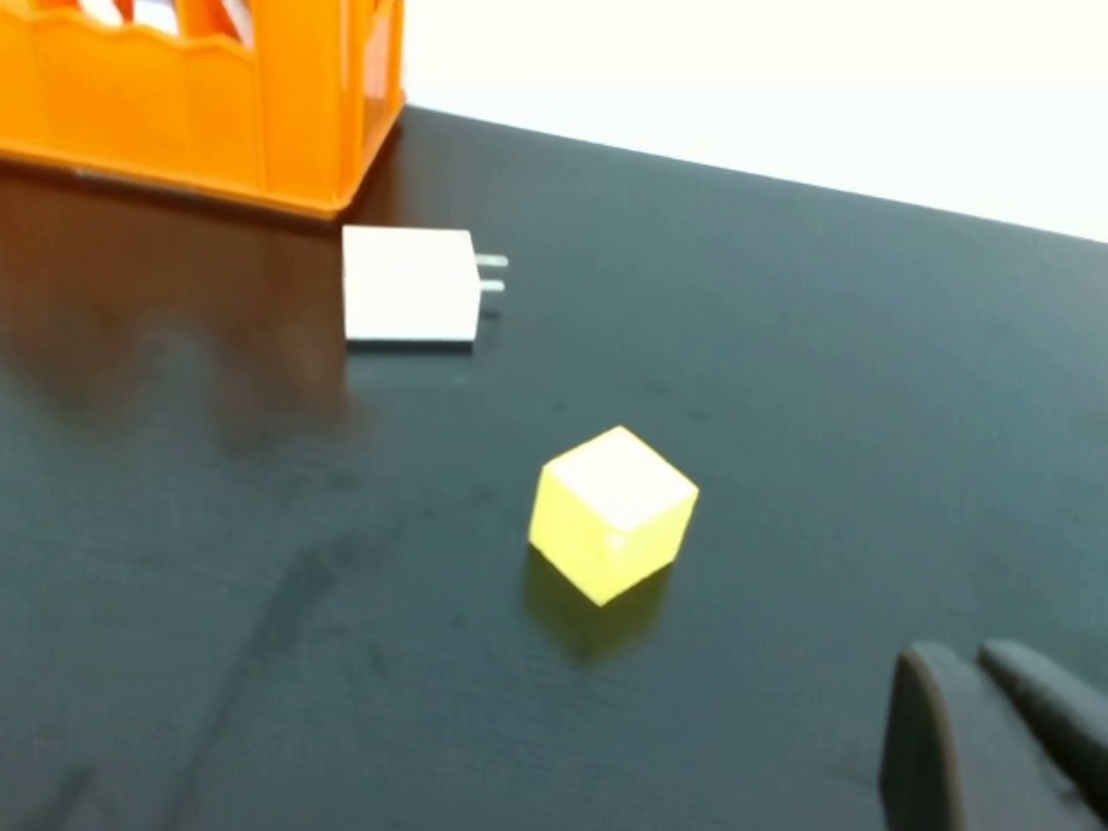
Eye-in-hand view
For the white charger plug near (412, 286), is its width over 20mm? Write 1 for yes and 0 for no. Answer: 1
What distance is the white charger plug near (412, 286) from the camera at, in millimeters? Answer: The range from the camera to the white charger plug near (412, 286) is 410mm.
Camera distance of the yellow cube near (610, 513), in millimeters? Answer: In camera coordinates, the yellow cube near (610, 513) has a depth of 324mm.
